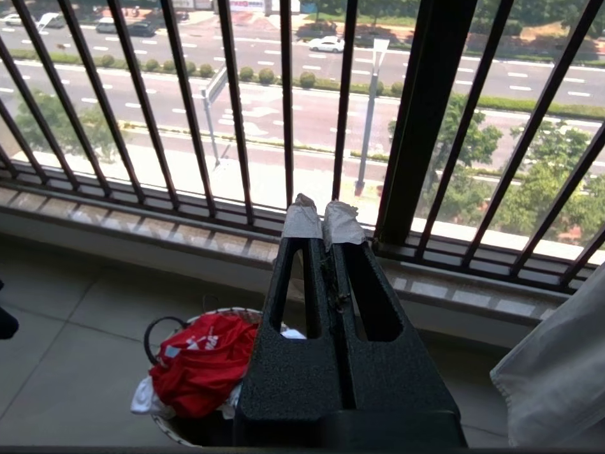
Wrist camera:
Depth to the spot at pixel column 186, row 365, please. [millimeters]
The spot at pixel column 186, row 365 sits about 873 mm away.
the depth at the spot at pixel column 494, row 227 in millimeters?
Roughly 1099 mm from the viewpoint.
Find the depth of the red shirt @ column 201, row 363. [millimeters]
Close to 888 mm.
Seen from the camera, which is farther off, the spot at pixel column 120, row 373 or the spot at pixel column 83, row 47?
Probably the spot at pixel column 120, row 373.
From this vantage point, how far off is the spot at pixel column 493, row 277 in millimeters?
Depth: 1150 mm.
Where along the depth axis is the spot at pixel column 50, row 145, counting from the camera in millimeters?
The depth is 1245 mm.
